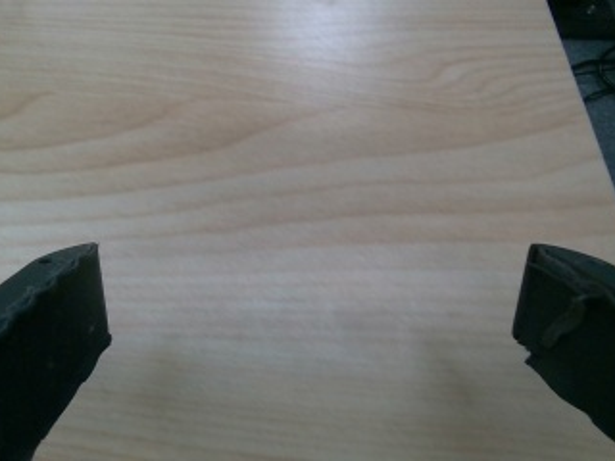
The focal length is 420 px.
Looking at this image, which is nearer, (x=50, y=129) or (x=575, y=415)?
(x=575, y=415)

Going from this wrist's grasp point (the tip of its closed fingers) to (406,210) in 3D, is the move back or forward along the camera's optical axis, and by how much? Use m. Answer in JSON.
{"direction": "forward", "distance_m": 0.023}

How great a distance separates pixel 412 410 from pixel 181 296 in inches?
2.70

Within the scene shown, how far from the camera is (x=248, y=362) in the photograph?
0.111 m

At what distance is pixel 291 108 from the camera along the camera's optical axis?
5.98 inches

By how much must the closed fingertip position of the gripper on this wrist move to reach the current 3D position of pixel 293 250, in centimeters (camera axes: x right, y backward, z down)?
(-0.4, -1.3, 0.0)

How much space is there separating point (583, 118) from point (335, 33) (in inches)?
3.85

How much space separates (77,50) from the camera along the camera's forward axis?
158 mm

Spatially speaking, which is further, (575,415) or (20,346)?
(575,415)

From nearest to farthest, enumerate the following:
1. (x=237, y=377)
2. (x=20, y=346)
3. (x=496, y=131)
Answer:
(x=20, y=346) < (x=237, y=377) < (x=496, y=131)

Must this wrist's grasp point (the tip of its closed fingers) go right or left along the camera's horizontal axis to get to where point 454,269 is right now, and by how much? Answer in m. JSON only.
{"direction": "right", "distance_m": 0.044}

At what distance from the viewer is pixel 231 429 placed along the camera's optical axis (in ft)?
0.338

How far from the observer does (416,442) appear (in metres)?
0.105

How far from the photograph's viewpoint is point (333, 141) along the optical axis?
0.480ft

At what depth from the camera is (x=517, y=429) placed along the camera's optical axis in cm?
10.9

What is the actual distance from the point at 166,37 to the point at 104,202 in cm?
7.9

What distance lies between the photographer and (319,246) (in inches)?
5.02

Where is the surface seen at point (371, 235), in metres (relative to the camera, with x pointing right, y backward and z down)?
(0.019, -0.131, 0.001)

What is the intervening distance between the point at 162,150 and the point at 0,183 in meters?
0.054

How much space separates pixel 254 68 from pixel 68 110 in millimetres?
71

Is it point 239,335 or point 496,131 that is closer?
point 239,335

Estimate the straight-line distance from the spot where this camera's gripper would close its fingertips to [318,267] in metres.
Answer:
0.013

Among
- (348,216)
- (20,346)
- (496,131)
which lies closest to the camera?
(20,346)

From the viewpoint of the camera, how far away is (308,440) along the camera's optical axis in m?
0.103

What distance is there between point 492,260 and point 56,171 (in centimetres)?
14.2

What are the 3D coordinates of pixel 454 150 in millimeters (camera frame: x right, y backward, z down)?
(50, -148, -27)

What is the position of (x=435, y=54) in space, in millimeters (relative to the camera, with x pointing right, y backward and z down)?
(50, -169, -70)
